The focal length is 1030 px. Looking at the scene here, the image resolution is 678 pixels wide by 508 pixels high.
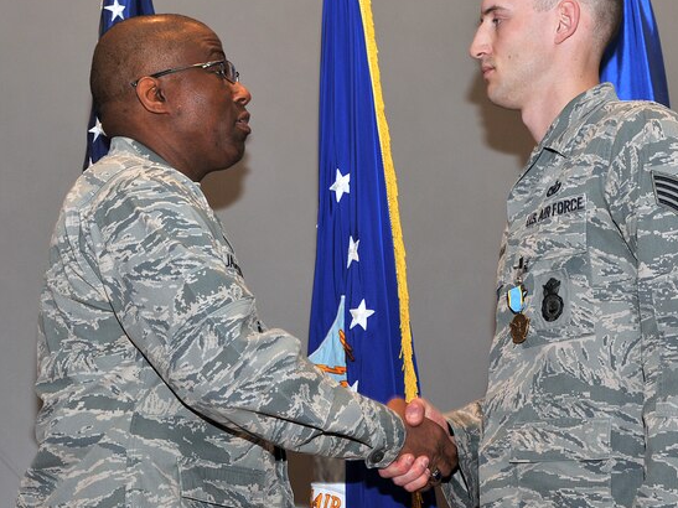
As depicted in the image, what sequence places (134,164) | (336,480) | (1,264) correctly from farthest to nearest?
1. (1,264)
2. (336,480)
3. (134,164)

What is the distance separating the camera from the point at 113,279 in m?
2.02

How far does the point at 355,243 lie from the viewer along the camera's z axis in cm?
295

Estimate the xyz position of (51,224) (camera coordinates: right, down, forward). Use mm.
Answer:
(-998, -101, 3643)

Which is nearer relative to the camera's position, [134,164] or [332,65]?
[134,164]

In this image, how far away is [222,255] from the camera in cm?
205

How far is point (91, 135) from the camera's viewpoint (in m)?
3.20

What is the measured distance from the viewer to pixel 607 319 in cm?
194

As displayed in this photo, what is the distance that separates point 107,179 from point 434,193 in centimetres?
185

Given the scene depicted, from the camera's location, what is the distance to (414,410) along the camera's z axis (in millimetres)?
2358

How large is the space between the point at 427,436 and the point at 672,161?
848 millimetres

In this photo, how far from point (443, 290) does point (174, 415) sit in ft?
6.23

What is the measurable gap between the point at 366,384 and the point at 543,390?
35.9 inches

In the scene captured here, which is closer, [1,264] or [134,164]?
[134,164]

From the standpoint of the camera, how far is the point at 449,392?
3722mm

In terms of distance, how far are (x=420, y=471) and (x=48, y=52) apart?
2.20m

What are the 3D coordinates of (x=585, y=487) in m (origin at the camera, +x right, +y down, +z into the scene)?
(0.45, 0.43, 1.88)

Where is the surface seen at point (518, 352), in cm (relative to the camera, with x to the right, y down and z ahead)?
(37, 20, 208)

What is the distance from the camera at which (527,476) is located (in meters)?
1.98

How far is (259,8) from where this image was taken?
12.7 ft

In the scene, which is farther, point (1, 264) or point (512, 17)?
point (1, 264)

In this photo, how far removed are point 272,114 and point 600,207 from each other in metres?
2.05

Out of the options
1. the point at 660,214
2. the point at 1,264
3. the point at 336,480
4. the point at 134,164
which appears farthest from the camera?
the point at 1,264
